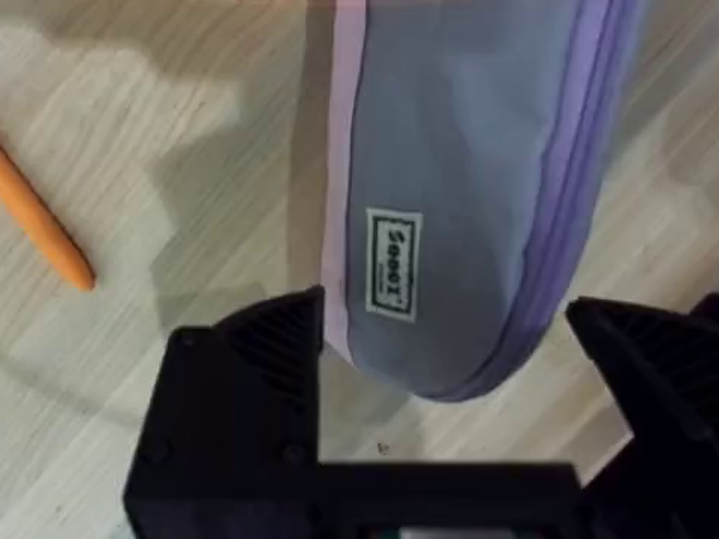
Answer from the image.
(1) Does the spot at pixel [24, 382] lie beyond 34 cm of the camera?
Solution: No
